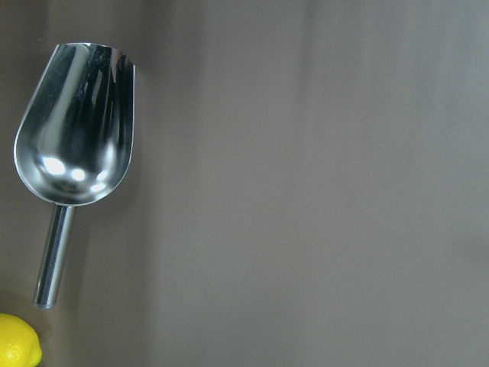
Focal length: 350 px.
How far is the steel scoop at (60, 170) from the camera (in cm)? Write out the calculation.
Physical size ≈ 8.7 cm
Edges: (13, 150), (110, 192)
Size in the image = √((110 - 13)² + (192 - 150)²) = 106 px
Depth = focal length × physical size / size in the image = 350 × 8.7 / 106 = 28.7 cm
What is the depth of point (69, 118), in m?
0.315
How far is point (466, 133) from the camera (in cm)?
36.5
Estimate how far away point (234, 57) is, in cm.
33.8
